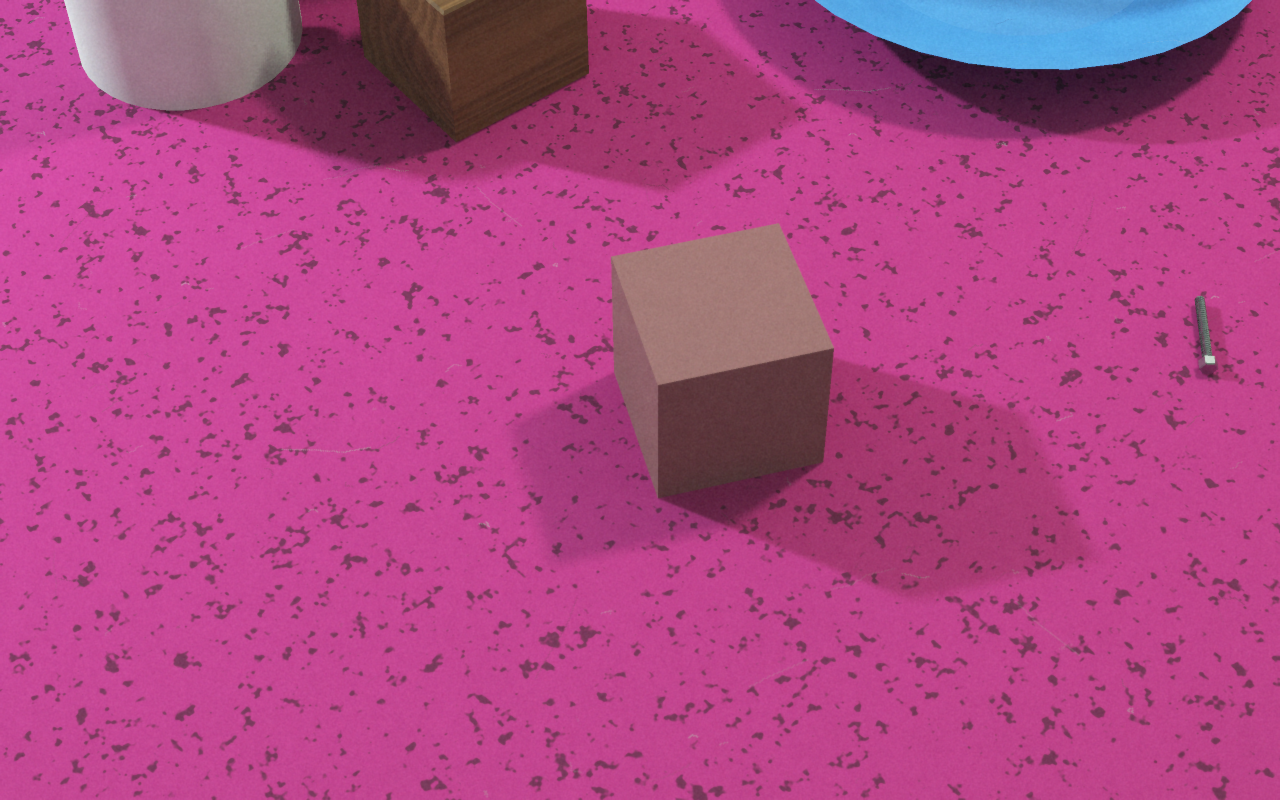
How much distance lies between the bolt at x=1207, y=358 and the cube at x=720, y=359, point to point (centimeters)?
15.0

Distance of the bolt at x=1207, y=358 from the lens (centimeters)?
59.3

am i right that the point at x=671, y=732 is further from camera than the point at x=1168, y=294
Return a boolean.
false

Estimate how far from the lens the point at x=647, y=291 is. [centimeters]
55.3

